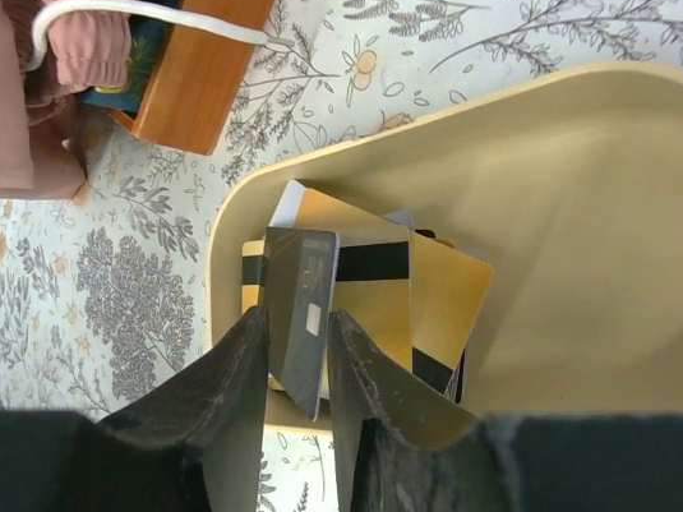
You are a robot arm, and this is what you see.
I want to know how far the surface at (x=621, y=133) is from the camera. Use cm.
The surface at (x=621, y=133) lies at roughly 17.1 cm from the camera.
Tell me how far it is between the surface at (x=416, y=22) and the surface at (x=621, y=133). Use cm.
The distance separating the surface at (x=416, y=22) and the surface at (x=621, y=133) is roughly 9.8 cm.
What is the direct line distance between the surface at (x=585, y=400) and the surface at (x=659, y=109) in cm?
The segment joining the surface at (x=585, y=400) and the surface at (x=659, y=109) has a length of 8.8 cm.
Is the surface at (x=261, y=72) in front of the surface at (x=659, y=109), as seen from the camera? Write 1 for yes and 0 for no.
0
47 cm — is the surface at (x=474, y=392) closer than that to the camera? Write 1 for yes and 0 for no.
1
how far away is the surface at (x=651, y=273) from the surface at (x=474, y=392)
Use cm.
The surface at (x=474, y=392) and the surface at (x=651, y=273) sit about 6.9 cm from each other.
